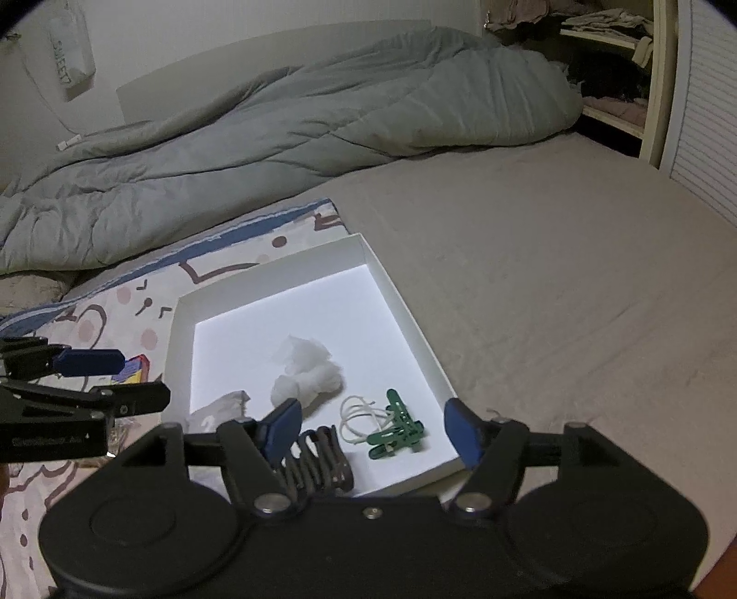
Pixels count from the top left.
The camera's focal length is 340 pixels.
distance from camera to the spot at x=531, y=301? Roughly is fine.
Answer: About 0.41 m.
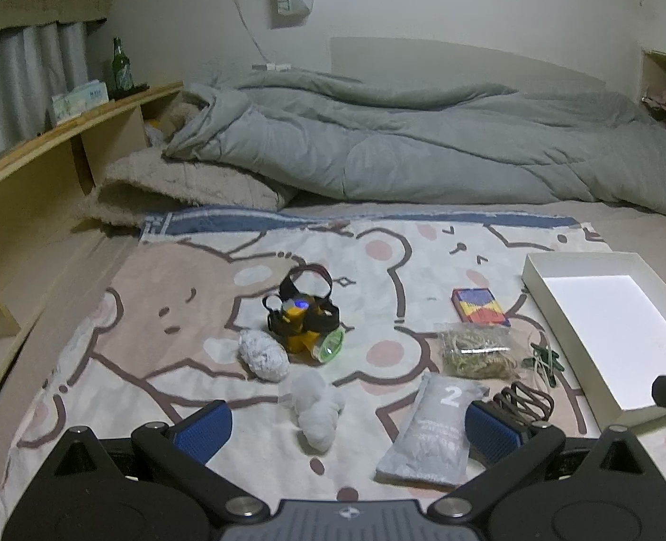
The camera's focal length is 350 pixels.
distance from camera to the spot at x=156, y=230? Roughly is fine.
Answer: About 0.68 m.
